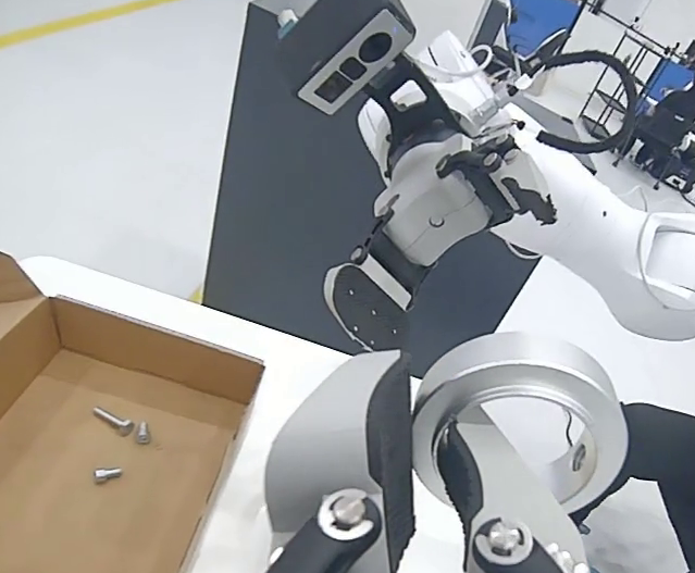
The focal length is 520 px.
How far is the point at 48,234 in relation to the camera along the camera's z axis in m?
1.882

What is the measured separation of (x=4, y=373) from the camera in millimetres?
494

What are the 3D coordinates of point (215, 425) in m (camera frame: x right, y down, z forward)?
(-0.138, 0.143, 0.546)

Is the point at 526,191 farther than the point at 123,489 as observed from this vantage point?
No

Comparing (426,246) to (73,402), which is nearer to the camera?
(426,246)

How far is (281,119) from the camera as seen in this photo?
1.173 metres

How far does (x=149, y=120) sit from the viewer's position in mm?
2749

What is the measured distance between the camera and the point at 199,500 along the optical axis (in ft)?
1.550

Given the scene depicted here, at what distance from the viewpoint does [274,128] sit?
118.8cm

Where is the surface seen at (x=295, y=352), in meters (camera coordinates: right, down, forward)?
(-0.066, 0.084, 0.677)

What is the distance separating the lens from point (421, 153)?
330 mm

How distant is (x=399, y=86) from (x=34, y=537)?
43.3 cm

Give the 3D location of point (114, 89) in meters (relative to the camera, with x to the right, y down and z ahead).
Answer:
(-1.111, -0.928, 2.892)

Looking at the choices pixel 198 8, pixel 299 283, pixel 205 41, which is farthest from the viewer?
pixel 198 8

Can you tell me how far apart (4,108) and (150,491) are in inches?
96.86

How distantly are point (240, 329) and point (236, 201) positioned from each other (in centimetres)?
66.6

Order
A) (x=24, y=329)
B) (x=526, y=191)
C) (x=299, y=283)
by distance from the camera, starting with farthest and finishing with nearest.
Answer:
(x=299, y=283) > (x=24, y=329) > (x=526, y=191)

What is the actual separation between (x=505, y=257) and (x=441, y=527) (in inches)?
32.61

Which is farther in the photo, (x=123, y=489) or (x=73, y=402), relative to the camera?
(x=73, y=402)

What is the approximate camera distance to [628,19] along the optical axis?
6371 millimetres

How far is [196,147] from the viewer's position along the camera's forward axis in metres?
2.690

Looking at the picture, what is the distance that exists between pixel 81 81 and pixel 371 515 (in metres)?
3.180

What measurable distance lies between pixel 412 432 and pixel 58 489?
1.453 ft
